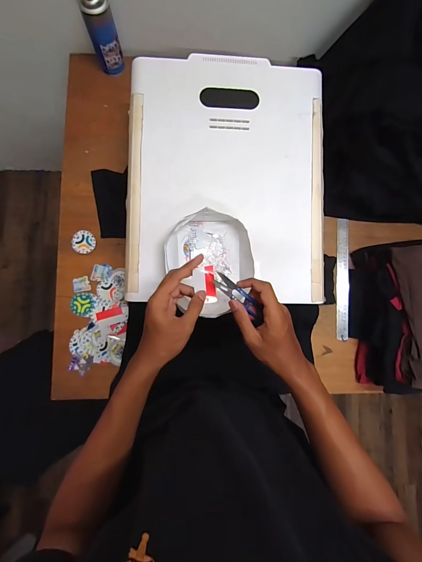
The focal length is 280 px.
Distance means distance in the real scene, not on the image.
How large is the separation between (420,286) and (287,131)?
0.449 meters

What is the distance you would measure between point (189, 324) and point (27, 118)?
5.760 ft

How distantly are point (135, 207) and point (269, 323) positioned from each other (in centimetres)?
35.3

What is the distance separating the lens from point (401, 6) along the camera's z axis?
0.513m

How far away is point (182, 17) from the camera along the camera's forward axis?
2.551 feet

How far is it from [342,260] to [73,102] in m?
0.828

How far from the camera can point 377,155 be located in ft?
1.979

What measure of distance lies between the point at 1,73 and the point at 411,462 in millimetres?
2957

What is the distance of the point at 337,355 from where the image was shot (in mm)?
732

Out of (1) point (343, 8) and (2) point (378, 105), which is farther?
(1) point (343, 8)

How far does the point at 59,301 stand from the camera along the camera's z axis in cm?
68.5

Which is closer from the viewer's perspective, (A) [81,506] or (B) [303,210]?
(A) [81,506]

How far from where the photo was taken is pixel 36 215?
1514 mm

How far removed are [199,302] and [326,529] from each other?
0.279 metres

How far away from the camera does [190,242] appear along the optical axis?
0.549m

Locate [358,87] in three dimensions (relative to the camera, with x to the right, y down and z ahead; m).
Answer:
(0.319, -0.420, 0.608)

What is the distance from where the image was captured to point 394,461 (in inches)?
59.39

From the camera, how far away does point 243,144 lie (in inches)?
22.71

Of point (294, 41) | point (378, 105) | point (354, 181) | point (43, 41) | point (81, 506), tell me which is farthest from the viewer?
point (43, 41)

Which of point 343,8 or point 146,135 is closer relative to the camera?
point 146,135

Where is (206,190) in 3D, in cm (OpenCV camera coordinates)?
(-0.9, -18.4, 56.6)

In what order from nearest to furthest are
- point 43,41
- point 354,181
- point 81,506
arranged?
point 81,506
point 354,181
point 43,41

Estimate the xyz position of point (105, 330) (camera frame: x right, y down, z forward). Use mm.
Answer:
(-256, 120, 683)
